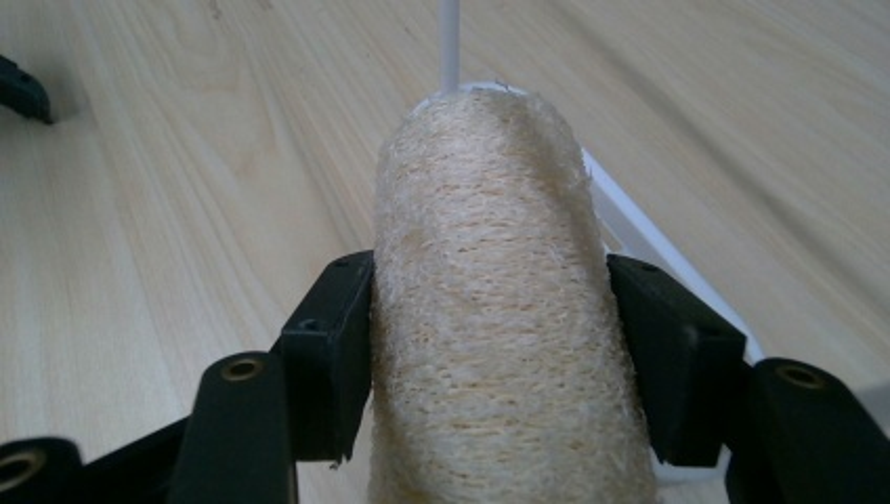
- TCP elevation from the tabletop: 0.054 m.
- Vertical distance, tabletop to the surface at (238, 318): 0.000 m.
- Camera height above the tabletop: 0.158 m.
